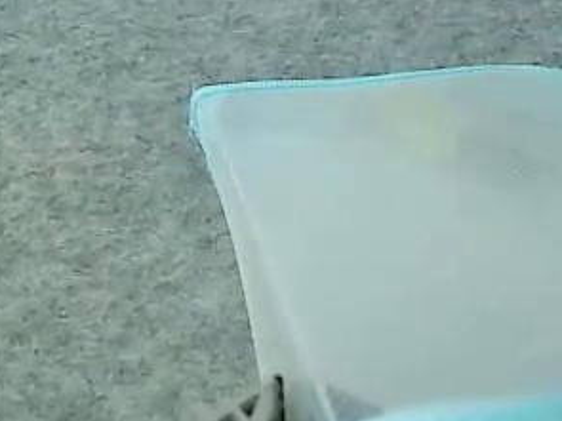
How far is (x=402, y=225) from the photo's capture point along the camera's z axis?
0.20m

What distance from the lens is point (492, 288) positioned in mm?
184

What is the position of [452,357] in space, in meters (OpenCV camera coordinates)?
(0.034, 0.029, 0.168)

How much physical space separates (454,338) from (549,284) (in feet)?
0.09

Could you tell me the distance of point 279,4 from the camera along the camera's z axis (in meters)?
0.34

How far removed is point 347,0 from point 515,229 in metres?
0.16

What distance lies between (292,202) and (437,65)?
11.5cm

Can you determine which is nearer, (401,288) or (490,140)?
(401,288)

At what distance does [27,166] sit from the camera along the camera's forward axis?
29.1 cm

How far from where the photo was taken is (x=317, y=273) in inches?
7.49

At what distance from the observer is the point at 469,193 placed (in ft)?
0.71

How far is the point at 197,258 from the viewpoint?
0.840 ft

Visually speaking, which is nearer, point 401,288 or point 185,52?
point 401,288

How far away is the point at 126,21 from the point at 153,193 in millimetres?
94

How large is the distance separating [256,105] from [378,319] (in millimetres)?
122

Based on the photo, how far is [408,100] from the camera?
268 mm

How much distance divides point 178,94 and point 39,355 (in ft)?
0.36

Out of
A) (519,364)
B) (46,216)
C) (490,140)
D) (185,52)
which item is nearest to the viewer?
(519,364)

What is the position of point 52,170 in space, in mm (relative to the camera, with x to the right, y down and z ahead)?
(-73, -13, 288)

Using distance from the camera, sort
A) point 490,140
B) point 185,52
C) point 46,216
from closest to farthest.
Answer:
point 490,140, point 46,216, point 185,52

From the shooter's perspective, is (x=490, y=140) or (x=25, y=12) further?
(x=25, y=12)

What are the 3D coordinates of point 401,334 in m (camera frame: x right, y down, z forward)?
(0.024, 0.025, 0.173)

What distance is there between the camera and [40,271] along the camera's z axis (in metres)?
0.26
